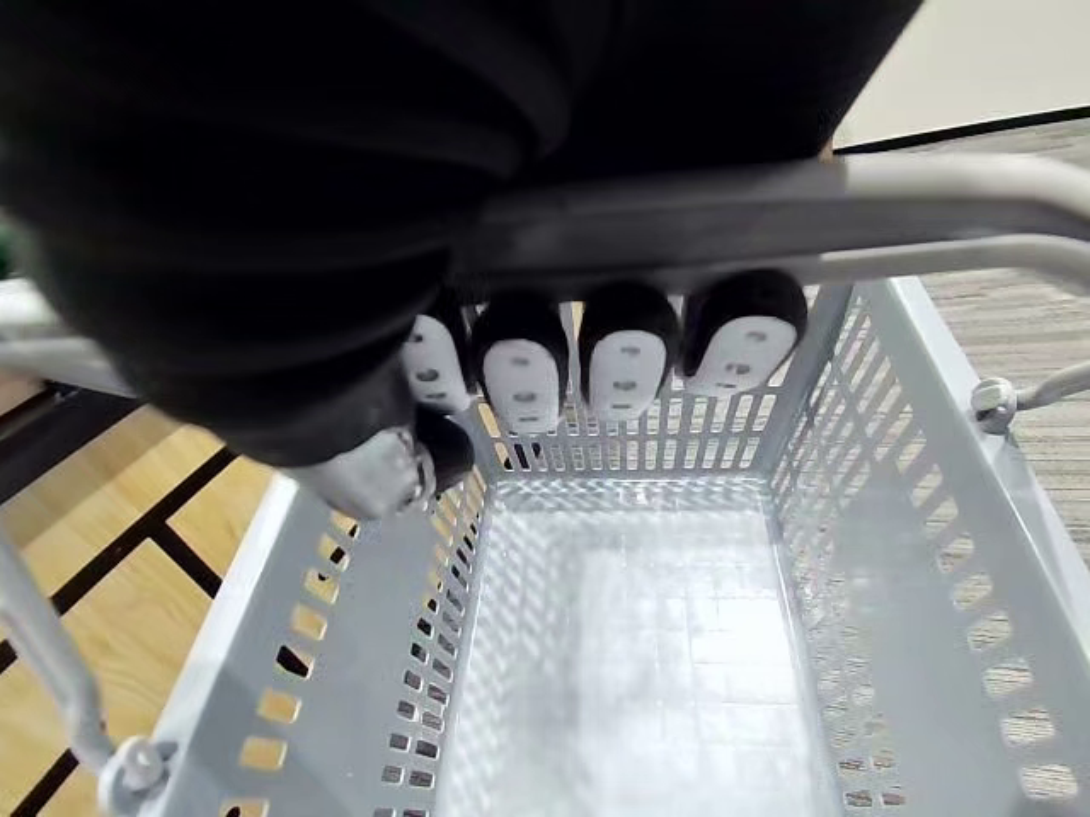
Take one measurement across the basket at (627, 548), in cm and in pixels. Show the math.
Real size ≈ 26.3 cm
Edge pixels: (242, 548), (1073, 548)
Apparent size = 1073 - 242 = 831 px
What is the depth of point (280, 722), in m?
0.184
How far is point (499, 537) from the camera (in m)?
0.391
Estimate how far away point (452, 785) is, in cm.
30.1
